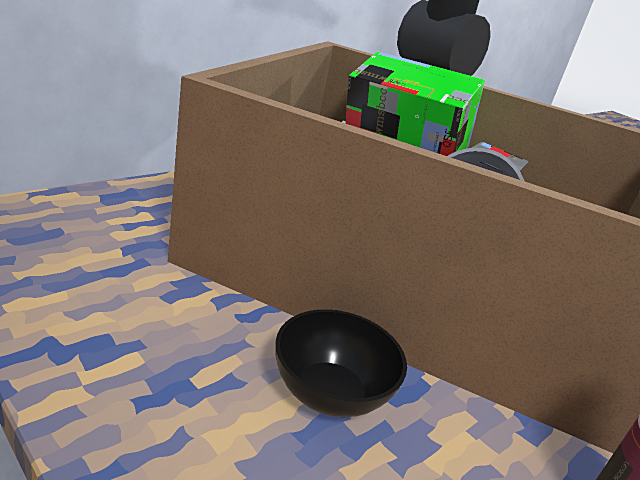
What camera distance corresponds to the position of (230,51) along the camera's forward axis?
85.5cm

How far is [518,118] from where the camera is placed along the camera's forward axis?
0.614 meters

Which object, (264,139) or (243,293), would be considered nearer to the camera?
(264,139)

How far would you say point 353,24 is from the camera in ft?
3.276

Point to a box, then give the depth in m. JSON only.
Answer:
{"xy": [414, 103], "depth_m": 0.539}

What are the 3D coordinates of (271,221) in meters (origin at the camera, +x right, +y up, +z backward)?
(-0.039, 0.015, -0.445)

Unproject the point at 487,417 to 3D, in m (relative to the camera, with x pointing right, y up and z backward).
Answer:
(0.125, -0.132, -0.415)

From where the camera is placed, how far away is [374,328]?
1.386 ft

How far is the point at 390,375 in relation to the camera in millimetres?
402

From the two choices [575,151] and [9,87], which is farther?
[9,87]

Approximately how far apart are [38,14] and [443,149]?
498mm

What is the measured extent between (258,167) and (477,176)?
165 mm

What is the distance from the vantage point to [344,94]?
680mm

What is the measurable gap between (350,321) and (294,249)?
0.239 feet

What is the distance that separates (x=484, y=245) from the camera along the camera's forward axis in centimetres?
38.4

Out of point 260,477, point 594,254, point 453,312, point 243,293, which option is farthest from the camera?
point 243,293

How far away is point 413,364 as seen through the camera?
1.464 feet

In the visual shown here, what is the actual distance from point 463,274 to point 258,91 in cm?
26.2
